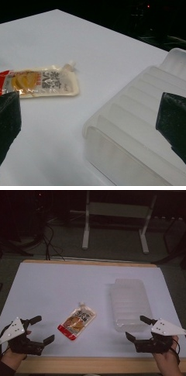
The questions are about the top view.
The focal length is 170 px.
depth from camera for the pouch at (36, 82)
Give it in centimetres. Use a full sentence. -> Measured from the camera, the pouch at (36, 82) is 31.0 centimetres away.
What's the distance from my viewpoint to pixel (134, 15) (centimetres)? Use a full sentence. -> From the viewpoint of this photo, pixel (134, 15) is 181.5 centimetres away.
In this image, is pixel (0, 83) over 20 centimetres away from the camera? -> Yes
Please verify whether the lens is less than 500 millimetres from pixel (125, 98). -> Yes
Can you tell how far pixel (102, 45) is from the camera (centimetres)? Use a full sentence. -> In camera coordinates, pixel (102, 45) has a depth of 48.8 centimetres.
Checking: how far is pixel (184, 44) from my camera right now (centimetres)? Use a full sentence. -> The depth of pixel (184, 44) is 202.1 centimetres.
